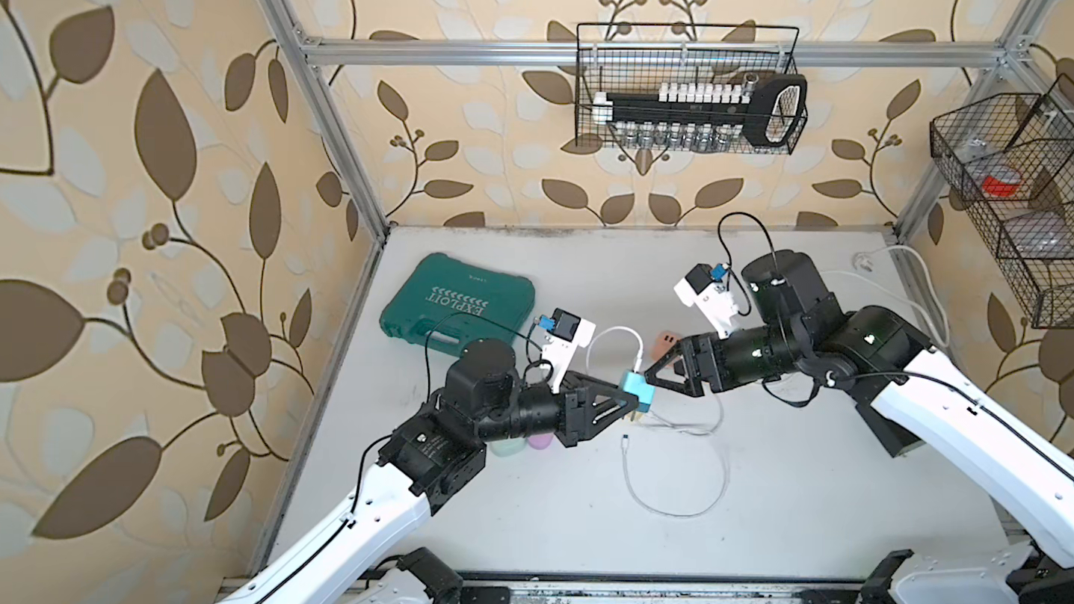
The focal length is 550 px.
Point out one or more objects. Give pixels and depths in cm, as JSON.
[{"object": "white cable of yellow charger", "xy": [722, 444], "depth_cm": 91.6}, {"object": "green plastic tool case", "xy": [444, 304], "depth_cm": 104.0}, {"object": "black socket set rail", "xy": [638, 121], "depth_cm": 86.9}, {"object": "white power strip cord", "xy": [862, 261], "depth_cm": 113.1}]
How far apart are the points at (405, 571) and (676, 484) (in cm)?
41.6
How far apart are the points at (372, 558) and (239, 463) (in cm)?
47.9
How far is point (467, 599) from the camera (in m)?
0.761
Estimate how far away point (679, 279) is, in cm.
65.3
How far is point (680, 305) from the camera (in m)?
0.649
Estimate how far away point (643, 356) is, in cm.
67.3
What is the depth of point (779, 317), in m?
0.547
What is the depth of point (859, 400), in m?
0.501
